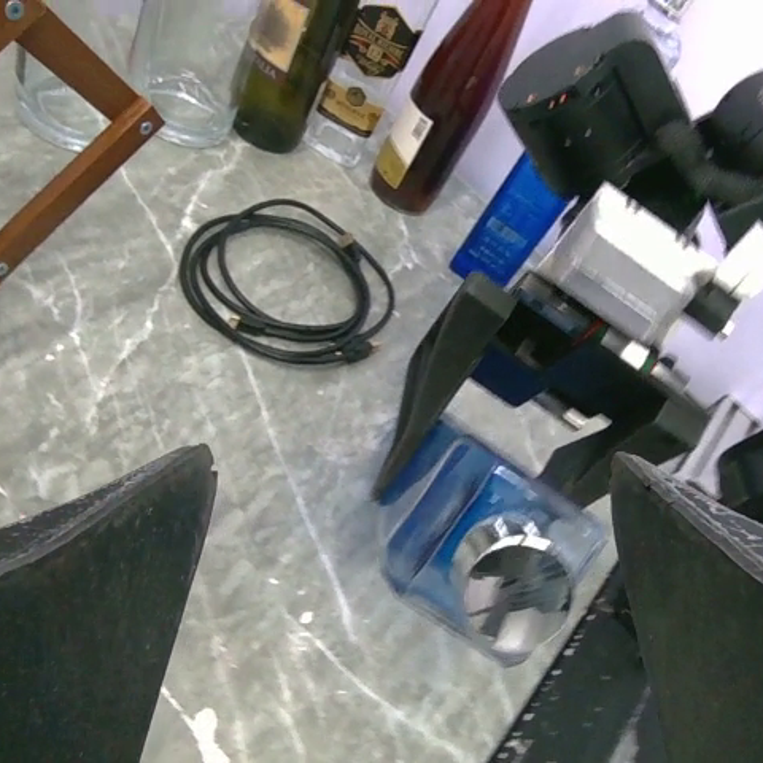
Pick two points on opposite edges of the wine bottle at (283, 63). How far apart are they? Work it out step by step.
Physical size ≈ 7.2 cm
Opposite edges: (245, 48), (323, 80)
Apparent size = √((323 − 245)² + (80 − 48)²) = 84 px
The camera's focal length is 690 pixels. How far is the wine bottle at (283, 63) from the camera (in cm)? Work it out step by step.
Distance from the camera = focal length × physical size / apparent size = 690 × 7.2 / 84 = 59.1 cm
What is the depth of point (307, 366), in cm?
52.3
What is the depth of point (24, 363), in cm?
41.6
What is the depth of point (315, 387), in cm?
51.5
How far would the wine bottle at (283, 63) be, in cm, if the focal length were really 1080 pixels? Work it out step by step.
Distance from the camera = focal length × physical size / apparent size = 1080 × 7.2 / 84 = 92.6 cm
